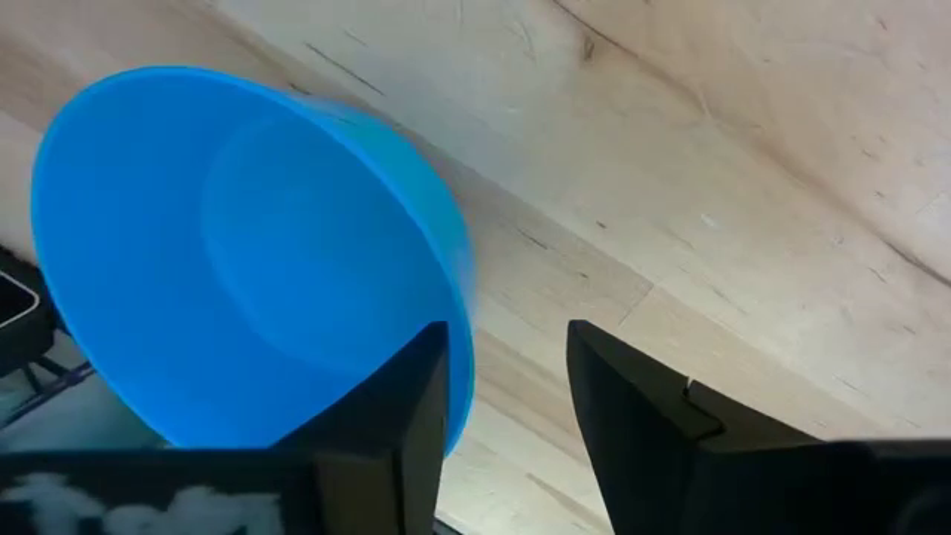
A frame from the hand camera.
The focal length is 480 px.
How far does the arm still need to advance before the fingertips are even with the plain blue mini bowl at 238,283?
Approximately 2.4 inches.
